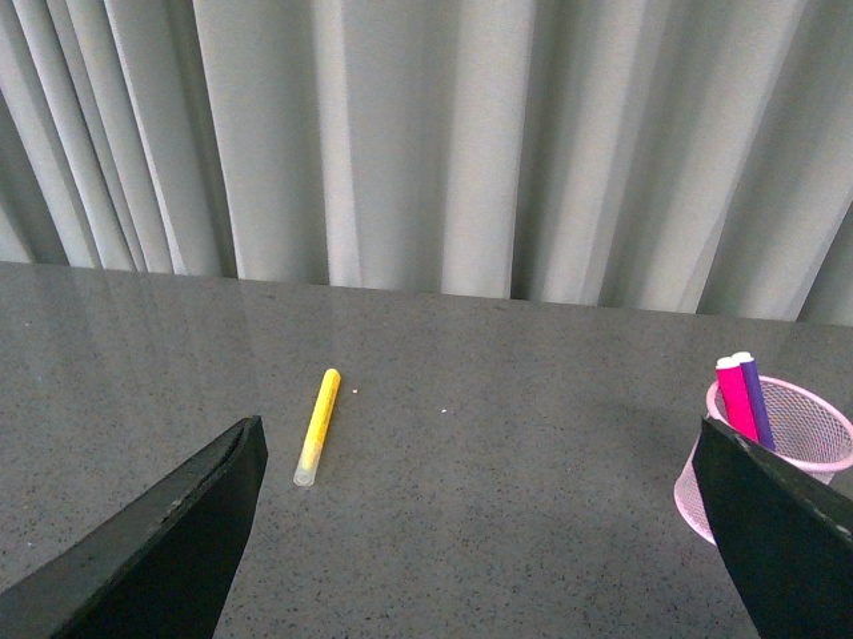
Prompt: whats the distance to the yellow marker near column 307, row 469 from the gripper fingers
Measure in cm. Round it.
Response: About 34 cm from the yellow marker.

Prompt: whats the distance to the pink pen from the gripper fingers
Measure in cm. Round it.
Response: About 29 cm from the pink pen.

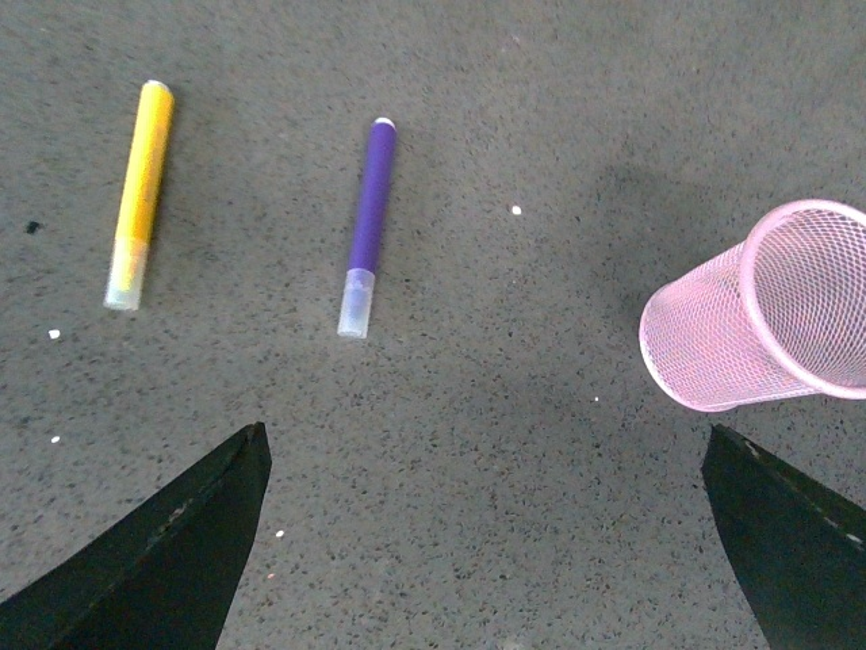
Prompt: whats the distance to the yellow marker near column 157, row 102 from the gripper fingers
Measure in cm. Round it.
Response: About 29 cm from the yellow marker.

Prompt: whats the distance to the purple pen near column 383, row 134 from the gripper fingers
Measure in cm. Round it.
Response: About 25 cm from the purple pen.

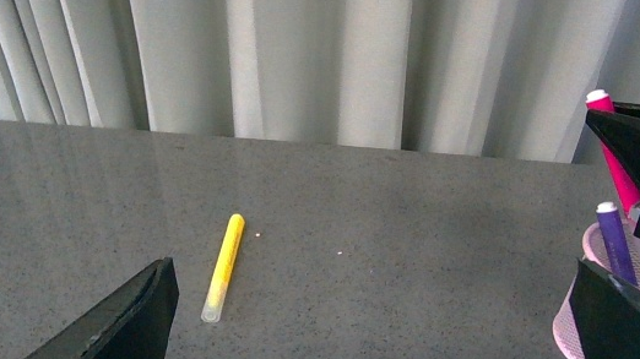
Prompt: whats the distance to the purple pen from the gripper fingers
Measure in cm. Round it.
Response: About 32 cm from the purple pen.

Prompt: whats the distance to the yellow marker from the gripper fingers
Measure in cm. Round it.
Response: About 34 cm from the yellow marker.

